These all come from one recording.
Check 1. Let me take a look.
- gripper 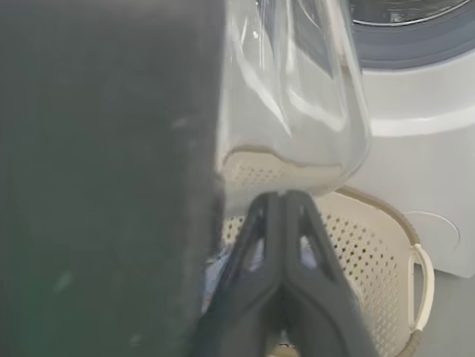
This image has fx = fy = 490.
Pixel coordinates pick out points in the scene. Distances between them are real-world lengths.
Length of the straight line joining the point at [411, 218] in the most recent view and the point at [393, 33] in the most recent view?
25.1 centimetres
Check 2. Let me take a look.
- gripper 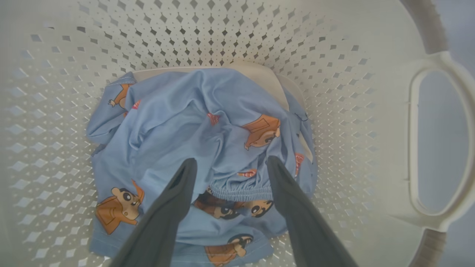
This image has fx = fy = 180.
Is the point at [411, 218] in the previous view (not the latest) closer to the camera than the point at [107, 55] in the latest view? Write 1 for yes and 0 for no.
0
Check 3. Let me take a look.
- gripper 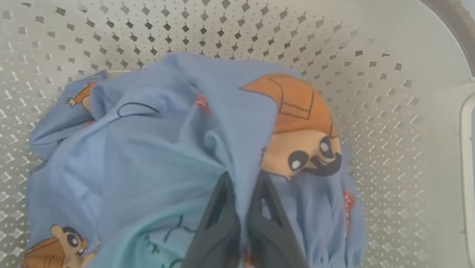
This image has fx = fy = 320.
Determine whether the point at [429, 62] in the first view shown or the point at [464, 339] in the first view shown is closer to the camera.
the point at [429, 62] in the first view shown
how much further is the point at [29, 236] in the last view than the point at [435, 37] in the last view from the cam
4.1 centimetres
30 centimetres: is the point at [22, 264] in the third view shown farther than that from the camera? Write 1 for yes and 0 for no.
0
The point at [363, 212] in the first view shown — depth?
60.5 centimetres
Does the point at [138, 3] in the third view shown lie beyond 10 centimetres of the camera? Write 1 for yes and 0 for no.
1
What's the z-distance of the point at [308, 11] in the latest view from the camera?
18.8 centimetres
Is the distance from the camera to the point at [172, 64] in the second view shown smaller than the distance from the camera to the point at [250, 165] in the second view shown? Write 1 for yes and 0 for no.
0
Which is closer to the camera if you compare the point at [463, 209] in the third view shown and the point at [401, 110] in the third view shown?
the point at [463, 209] in the third view shown
